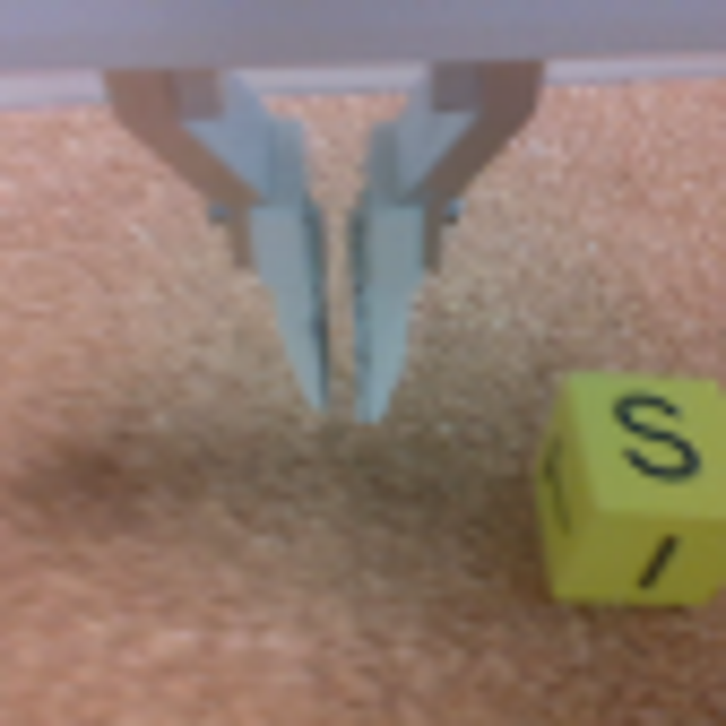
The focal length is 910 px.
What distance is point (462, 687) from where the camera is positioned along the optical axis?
0.18 m

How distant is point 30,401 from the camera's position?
0.698 feet

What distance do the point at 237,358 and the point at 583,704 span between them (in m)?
0.11

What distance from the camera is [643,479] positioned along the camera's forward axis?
0.17 m

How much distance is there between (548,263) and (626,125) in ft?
0.26

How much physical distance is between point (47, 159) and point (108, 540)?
13.3 cm

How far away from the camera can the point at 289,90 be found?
29.9 centimetres

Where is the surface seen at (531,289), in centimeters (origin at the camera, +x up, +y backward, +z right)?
(2.1, -25.2, 4.4)

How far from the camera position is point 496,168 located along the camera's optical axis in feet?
0.94

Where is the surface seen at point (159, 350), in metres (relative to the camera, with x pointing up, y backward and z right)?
(0.004, -0.225, -0.052)

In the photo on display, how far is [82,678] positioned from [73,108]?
185 mm

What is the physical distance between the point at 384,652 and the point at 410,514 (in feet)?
0.11

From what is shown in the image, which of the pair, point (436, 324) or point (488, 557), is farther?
point (436, 324)

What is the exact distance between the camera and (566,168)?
0.29m

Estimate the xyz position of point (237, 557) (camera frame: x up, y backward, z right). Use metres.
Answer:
(-0.040, -0.190, -0.028)

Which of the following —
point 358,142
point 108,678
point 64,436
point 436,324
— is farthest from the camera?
point 358,142

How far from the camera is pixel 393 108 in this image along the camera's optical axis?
301 millimetres

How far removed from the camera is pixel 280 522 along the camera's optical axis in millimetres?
196

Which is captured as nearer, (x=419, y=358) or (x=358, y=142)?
(x=419, y=358)

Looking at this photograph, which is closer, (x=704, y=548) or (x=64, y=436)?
(x=704, y=548)

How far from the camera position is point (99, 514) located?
195mm

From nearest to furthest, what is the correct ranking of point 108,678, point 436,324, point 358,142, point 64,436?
point 108,678 < point 64,436 < point 436,324 < point 358,142

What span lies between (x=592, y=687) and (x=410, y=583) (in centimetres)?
4.1
